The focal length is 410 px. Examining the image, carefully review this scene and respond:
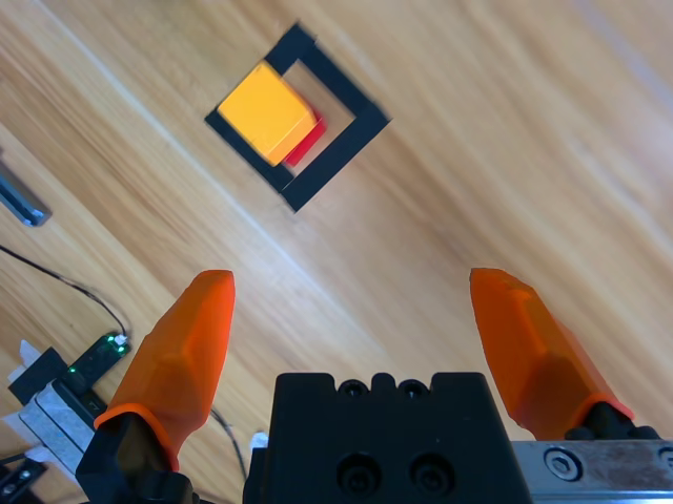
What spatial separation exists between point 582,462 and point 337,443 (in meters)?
0.046

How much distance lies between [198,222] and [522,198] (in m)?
0.254

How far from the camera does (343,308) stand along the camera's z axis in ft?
1.088

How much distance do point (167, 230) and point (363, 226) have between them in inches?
6.17

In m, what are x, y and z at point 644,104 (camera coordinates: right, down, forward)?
(0.229, -0.117, 0.304)

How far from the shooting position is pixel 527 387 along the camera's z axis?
10.7 cm

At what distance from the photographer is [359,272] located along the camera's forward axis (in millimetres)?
328

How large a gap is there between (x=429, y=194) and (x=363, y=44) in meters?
0.123

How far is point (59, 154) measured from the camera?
1.071 ft

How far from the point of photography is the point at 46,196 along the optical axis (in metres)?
0.331

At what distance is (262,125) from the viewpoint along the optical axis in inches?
9.47

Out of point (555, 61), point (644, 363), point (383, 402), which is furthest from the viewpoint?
point (644, 363)

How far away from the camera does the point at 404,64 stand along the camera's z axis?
308 millimetres

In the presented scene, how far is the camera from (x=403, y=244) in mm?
324

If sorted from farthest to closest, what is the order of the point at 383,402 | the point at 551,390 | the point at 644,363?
1. the point at 644,363
2. the point at 551,390
3. the point at 383,402

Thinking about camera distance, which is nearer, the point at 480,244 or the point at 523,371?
the point at 523,371

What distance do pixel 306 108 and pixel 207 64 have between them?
0.127 metres

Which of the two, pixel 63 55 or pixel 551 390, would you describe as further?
pixel 63 55

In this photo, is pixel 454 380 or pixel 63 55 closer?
pixel 454 380

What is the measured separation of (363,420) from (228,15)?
0.330 m

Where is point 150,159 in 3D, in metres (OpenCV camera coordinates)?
(-0.147, -0.081, 0.324)

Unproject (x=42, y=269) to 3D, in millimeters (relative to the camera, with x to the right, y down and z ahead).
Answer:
(-242, 7, 336)

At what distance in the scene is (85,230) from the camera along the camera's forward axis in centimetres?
33.3
